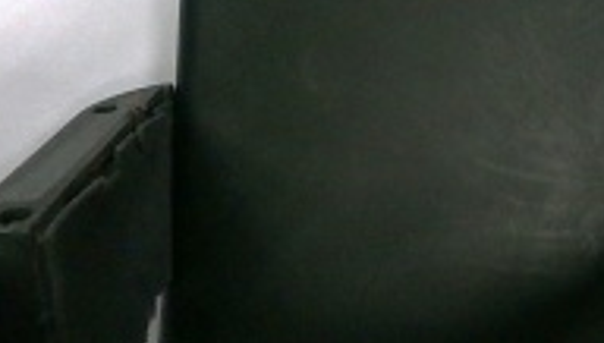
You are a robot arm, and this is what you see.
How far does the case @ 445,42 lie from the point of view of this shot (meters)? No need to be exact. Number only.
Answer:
0.08
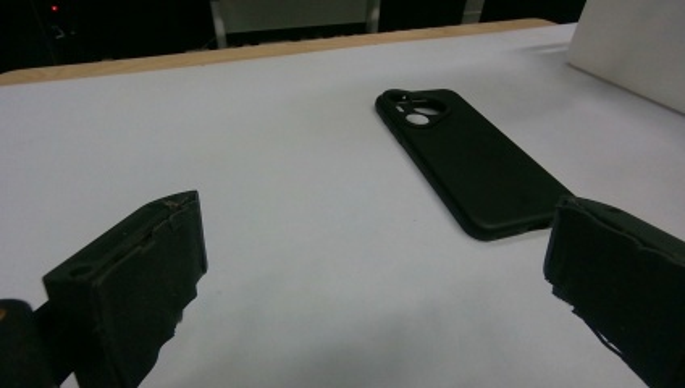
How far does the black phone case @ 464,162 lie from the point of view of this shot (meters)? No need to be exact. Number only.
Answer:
0.23
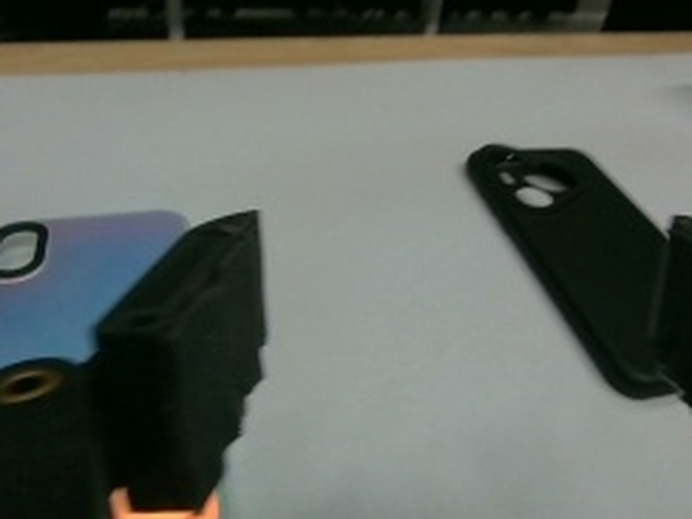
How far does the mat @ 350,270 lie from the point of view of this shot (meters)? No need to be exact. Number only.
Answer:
0.26
